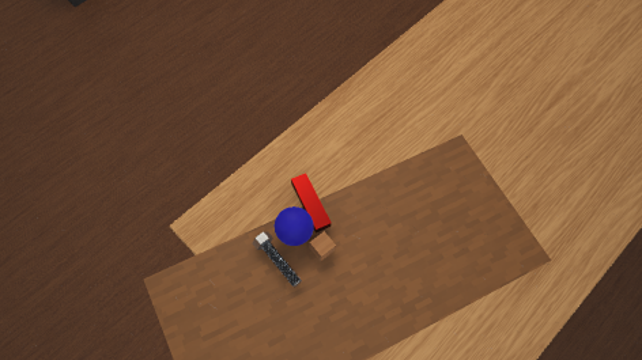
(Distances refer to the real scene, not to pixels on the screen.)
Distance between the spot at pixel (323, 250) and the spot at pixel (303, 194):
12 cm
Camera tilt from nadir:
26°
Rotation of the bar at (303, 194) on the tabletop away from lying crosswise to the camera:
65°
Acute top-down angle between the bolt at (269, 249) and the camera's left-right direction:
50°
